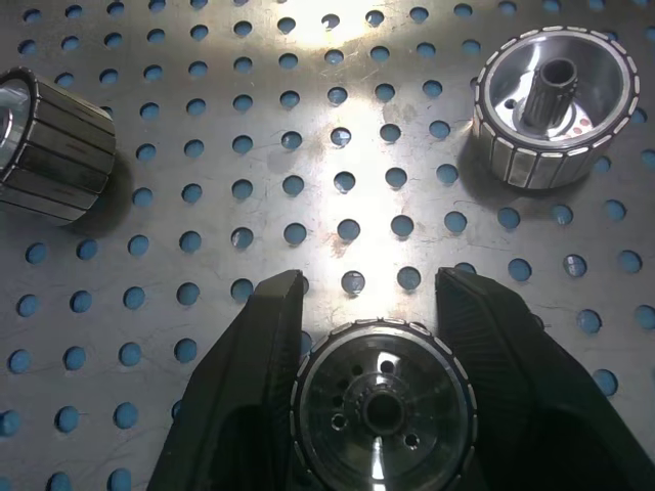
### Along the viewing direction, how far away is the spot at pixel (517, 224) (cm)? A rough figure will do. Just the number.
11

### Relative to the camera, is the spot at pixel (557, 181) nearer than the spot at pixel (347, 25)? Answer yes or no.
Yes

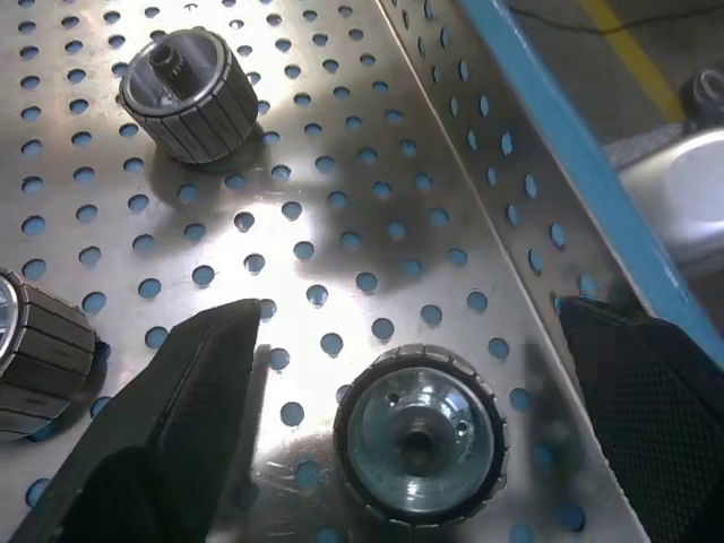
### Along the viewing direction, how far away is the spot at pixel (180, 101) (cm)? A rough figure will do. Just the number.
13

### Relative to the camera, is the spot at pixel (407, 378) nearer than the spot at pixel (283, 145)? Answer yes or no.
Yes

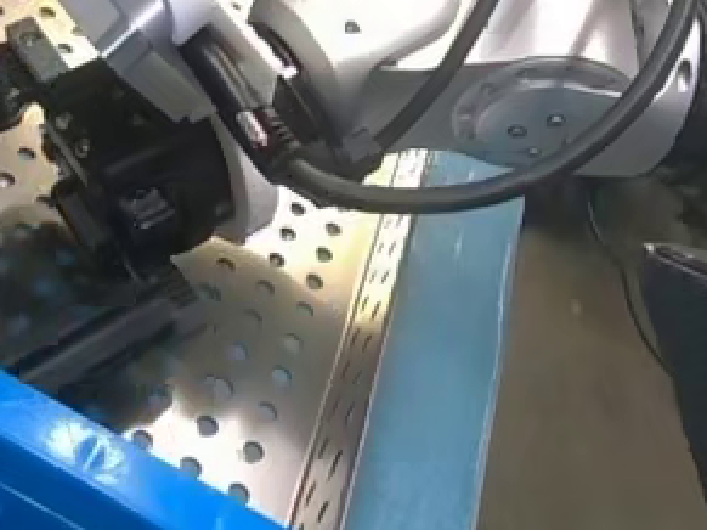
### Along the viewing direction, how far away is the spot at pixel (251, 309) (cm)? A rough figure will do. Just the number.
30

### Relative to the camera, is the spot at pixel (185, 295) nearer than the spot at pixel (360, 363)? Answer yes or no.
Yes

